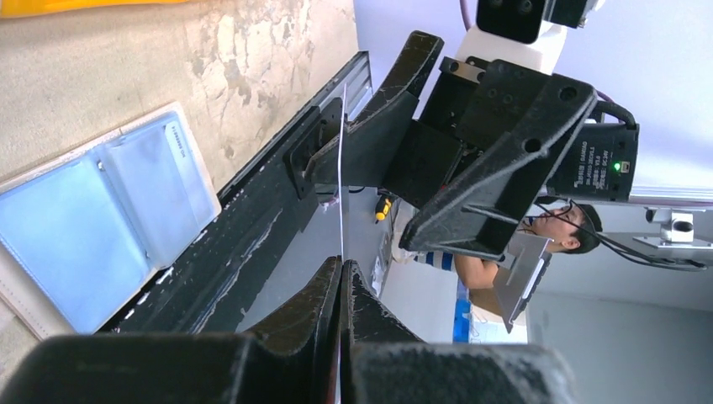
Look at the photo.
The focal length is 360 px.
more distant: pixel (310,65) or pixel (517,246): Pixel (517,246)
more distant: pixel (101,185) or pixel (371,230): Pixel (371,230)
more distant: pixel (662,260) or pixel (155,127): Pixel (662,260)
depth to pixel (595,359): 274 centimetres
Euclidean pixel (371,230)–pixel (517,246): 36 centimetres
